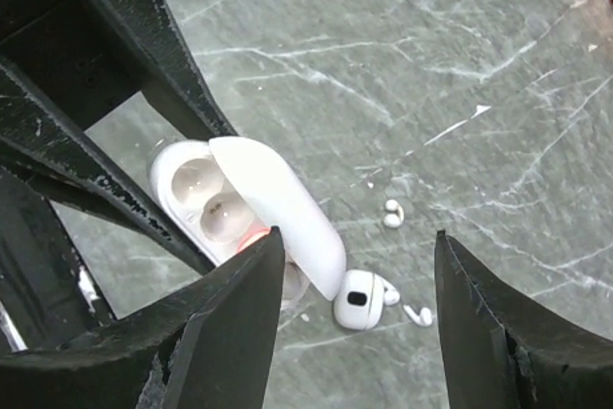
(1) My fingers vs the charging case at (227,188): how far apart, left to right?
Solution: Maybe 0.039 metres to the left.
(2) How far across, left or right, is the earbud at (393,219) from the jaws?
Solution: Maybe 0.022 metres to the right.
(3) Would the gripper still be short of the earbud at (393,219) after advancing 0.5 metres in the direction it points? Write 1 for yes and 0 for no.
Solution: 0
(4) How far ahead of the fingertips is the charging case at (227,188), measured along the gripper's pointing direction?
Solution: 0.017 metres in the pointing direction.
